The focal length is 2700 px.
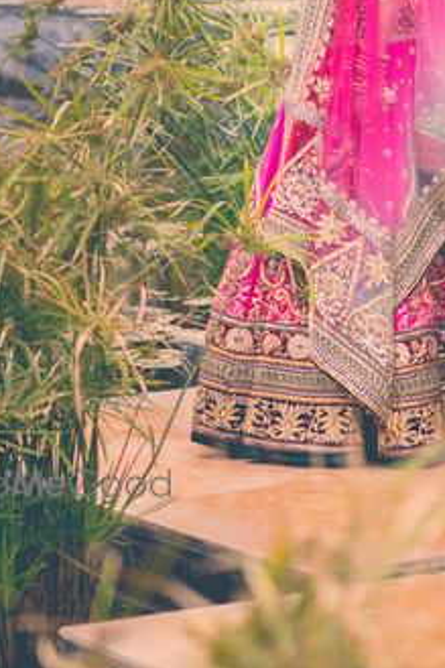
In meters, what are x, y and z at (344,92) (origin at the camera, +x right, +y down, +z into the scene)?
(0.24, -0.48, 5.39)

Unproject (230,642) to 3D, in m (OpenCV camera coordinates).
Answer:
(0.01, 0.25, 2.23)

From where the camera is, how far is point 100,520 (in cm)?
476

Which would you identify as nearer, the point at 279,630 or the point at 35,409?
the point at 279,630

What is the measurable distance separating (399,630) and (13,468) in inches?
30.9

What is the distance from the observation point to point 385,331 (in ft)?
17.5

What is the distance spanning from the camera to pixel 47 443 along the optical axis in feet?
15.1

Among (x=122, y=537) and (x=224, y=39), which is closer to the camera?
(x=122, y=537)

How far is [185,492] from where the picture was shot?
5250 millimetres

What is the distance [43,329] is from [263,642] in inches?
89.0

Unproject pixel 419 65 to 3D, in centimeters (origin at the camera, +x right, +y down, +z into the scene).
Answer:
(40, -54, 543)

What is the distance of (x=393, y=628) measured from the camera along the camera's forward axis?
420 cm

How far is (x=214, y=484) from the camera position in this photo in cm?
532

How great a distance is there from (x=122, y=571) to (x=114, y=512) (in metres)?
0.38

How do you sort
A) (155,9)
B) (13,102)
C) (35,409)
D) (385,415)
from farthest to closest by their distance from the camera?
(13,102), (155,9), (385,415), (35,409)

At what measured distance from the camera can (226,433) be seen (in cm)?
554

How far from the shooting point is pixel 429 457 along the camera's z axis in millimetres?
2448

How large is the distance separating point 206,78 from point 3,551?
209 centimetres

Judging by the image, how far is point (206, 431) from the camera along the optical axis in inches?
220

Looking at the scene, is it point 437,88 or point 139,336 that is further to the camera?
point 437,88

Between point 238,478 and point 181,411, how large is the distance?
2.32 ft

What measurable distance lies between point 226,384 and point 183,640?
52.5 inches

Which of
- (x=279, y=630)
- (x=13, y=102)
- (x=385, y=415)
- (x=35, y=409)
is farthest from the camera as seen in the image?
(x=13, y=102)
